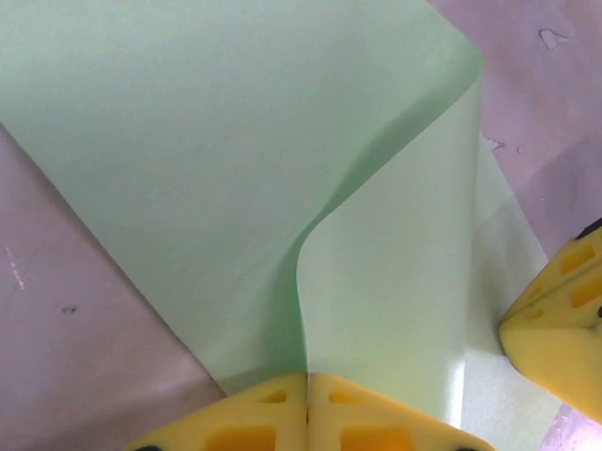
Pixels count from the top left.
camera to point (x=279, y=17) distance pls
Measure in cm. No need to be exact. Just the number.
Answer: 10
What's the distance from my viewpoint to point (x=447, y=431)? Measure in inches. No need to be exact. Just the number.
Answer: 3
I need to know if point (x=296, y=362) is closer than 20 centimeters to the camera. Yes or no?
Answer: yes
